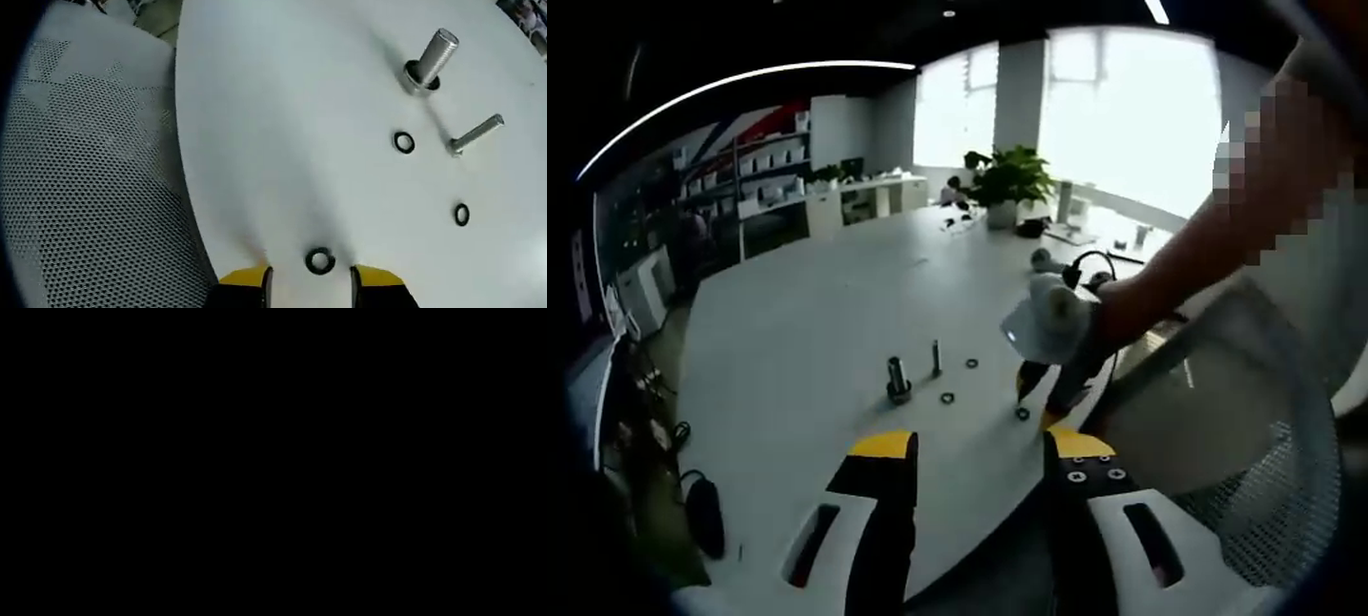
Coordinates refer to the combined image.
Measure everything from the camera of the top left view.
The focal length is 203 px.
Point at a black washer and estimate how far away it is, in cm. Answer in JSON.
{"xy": [319, 261], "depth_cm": 12.3}
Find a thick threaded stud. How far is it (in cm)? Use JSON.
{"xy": [431, 61], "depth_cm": 11.1}
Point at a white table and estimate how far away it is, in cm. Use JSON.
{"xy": [287, 92], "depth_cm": 15.0}
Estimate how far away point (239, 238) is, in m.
0.127
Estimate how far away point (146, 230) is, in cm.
12.4
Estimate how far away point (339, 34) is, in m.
0.166
